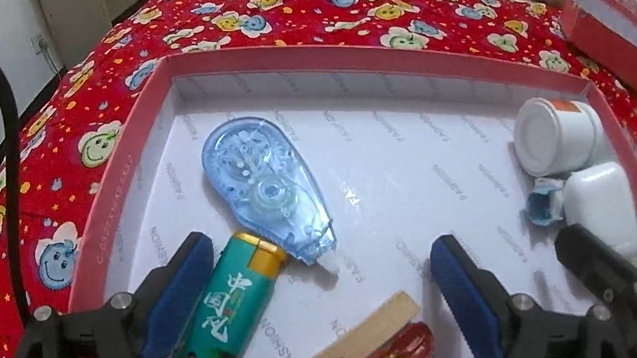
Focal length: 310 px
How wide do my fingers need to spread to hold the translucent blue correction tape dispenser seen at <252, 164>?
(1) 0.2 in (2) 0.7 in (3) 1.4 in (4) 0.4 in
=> (3) 1.4 in
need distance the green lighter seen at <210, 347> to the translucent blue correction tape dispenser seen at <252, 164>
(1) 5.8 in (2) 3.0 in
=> (2) 3.0 in
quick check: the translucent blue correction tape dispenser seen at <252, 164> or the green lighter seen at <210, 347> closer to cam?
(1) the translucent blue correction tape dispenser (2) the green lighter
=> (2) the green lighter
